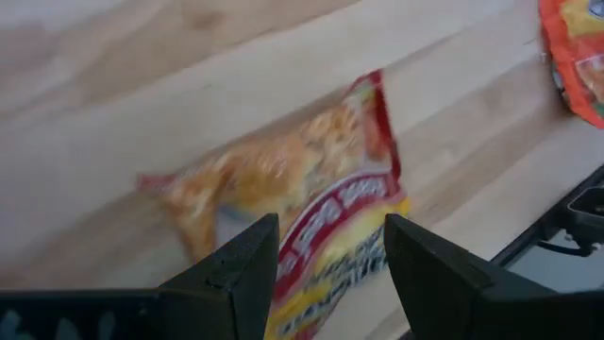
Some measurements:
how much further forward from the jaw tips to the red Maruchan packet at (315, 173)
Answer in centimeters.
8.7 cm or so.

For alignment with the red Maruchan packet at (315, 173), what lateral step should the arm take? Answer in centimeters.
My estimate is 0.3 cm to the left.

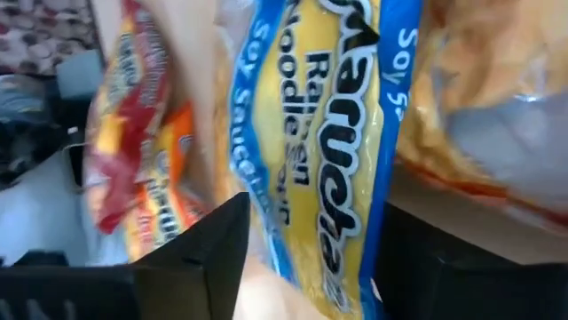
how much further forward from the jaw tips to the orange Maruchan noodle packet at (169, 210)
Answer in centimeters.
5.7 cm or so.

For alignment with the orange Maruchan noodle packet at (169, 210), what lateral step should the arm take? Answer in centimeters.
My estimate is 8.0 cm to the left.

